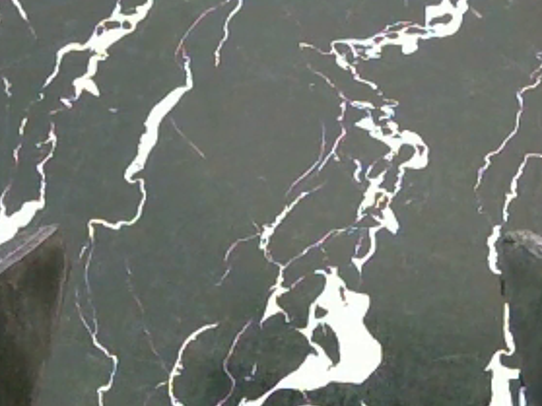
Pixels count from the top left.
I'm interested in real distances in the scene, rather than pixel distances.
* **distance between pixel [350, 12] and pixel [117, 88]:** 103 millimeters.
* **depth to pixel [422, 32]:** 309 millimeters.
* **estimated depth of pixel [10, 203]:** 281 millimeters.
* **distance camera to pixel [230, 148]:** 285 millimeters.
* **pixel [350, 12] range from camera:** 319 millimeters.
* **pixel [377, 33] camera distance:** 310 millimeters.
